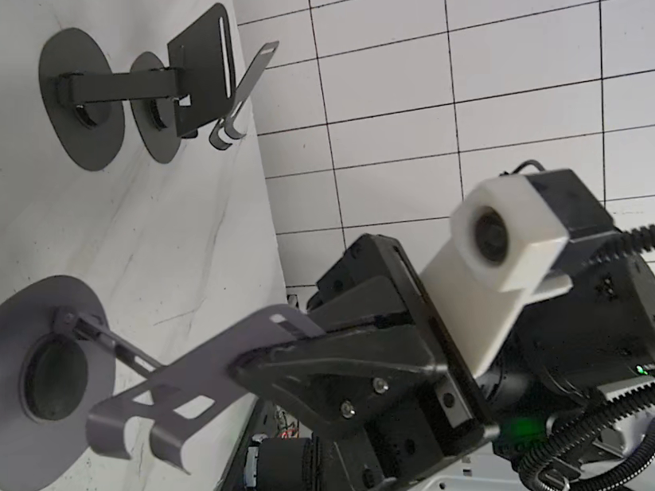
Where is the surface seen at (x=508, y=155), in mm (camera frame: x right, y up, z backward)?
(226, 109, -715)

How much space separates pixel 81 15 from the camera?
1.119 feet

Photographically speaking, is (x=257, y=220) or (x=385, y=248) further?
(x=257, y=220)

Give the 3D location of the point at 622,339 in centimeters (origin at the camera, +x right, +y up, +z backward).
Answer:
(13.5, -4.0, -27.2)

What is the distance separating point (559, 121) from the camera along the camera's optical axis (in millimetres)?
695

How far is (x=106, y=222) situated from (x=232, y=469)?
0.920 ft

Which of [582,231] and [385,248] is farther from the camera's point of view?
[385,248]

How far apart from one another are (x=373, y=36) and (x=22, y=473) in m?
0.611

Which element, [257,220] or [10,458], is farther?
[257,220]

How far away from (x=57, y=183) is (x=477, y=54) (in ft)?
1.787

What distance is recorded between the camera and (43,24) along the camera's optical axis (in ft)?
0.984

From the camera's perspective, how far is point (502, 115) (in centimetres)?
70.0

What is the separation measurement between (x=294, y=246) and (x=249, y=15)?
1.007 ft

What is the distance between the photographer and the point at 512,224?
0.198 metres

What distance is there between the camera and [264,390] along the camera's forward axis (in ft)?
0.704

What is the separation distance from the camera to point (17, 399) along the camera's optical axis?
0.687 ft

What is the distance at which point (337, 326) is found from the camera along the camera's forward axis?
224 millimetres

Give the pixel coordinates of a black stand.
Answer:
[134,99]
